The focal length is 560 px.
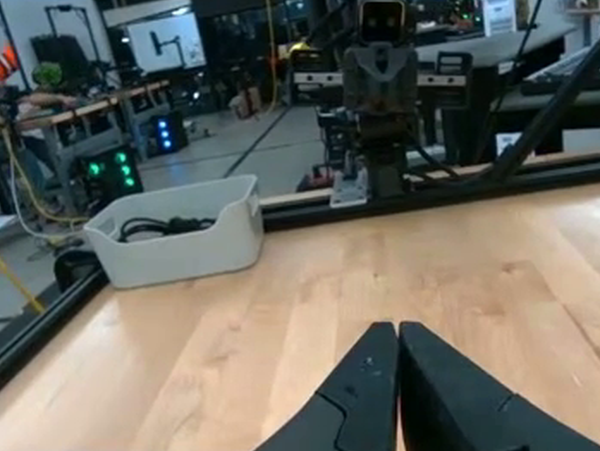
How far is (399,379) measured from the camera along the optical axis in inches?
3.33

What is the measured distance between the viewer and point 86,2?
17.646 ft

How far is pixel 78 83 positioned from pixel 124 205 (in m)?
4.853

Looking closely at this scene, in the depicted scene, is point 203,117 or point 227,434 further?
point 203,117

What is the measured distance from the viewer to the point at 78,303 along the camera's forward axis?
639 mm

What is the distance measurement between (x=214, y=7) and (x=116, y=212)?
4.873 m

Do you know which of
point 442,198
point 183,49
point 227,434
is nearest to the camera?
point 227,434

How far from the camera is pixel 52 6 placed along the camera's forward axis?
5.210 metres

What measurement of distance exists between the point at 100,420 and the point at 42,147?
4.615m

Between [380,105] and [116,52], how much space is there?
5.270 metres

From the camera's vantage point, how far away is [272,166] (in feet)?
15.536

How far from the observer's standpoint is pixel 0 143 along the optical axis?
4454 mm

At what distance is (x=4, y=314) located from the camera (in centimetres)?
299.0

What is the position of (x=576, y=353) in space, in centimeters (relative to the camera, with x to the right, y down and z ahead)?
(19.4, 9.0, 37.1)

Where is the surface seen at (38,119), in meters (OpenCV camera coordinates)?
(-1.959, -0.790, 4.394)

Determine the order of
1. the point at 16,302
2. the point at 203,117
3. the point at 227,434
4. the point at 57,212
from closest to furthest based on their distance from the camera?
the point at 227,434
the point at 16,302
the point at 57,212
the point at 203,117

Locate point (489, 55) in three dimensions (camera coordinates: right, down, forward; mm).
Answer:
(361, -321, 1052)

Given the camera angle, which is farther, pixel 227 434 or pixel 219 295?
pixel 219 295

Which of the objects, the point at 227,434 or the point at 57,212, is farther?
the point at 57,212

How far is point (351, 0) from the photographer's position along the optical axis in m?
0.604

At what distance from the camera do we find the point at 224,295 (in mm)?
595

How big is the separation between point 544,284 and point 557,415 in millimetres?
176

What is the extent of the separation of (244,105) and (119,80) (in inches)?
46.07
